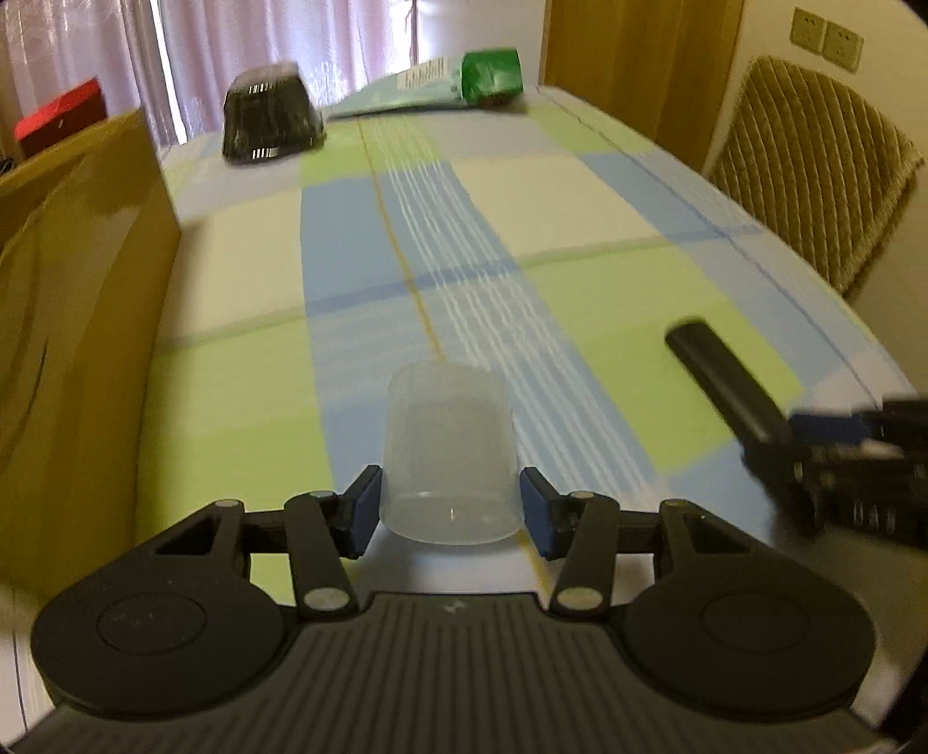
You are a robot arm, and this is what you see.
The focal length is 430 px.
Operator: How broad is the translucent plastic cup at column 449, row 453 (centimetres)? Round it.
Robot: 5
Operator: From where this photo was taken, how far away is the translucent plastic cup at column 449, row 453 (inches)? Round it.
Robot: 6
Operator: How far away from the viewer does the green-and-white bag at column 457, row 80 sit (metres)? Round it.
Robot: 0.47
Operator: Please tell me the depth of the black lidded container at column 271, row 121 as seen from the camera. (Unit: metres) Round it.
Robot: 0.38
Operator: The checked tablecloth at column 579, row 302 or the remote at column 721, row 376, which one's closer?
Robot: remote
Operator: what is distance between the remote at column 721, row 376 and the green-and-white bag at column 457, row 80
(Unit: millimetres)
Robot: 481
